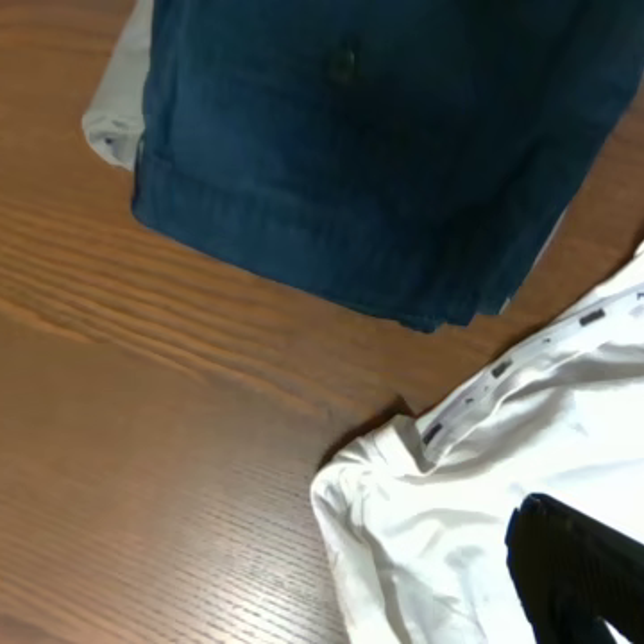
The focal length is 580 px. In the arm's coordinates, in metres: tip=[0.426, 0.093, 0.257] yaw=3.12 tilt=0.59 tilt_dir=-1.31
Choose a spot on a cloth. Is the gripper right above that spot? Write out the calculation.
Cloth: pixel (628, 417)
Spot straight below the gripper: (313, 422)
Gap right in the picture ≈ 0.170 m
Gap up in the picture ≈ 0.006 m
Picture right, in the arm's axes = (cos(yaw), sin(yaw)) = (cos(3.12), sin(3.12)) = (-1.000, 0.022)
Picture up, in the arm's axes = (-sin(yaw), cos(yaw)) = (-0.022, -1.000)
Move = gap right × picture right + gap up × picture up = 0.170 × (-1.000, 0.022) + 0.006 × (-0.022, -1.000) = (-0.170, -0.002) m
New position = tip + move = (0.426, 0.093) + (-0.170, -0.002) = (0.256, 0.091) m
Distance to move = √((-0.170)² + (-0.002)²) = 0.170 m
Lined up (within 0.02 m)? 0.170 ≥ 0.02, so no
